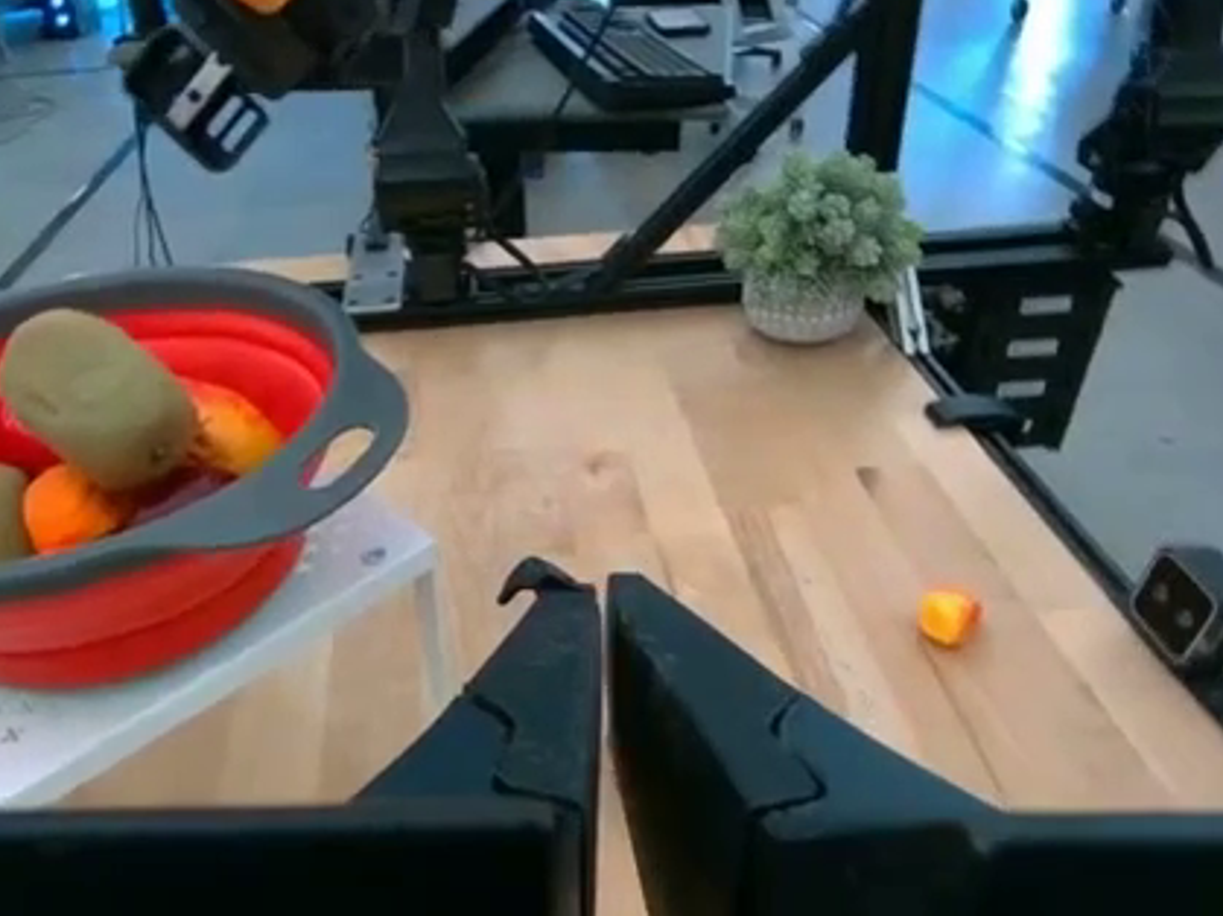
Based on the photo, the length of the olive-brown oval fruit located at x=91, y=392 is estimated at 3 in.
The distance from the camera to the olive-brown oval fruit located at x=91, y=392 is 12 in.
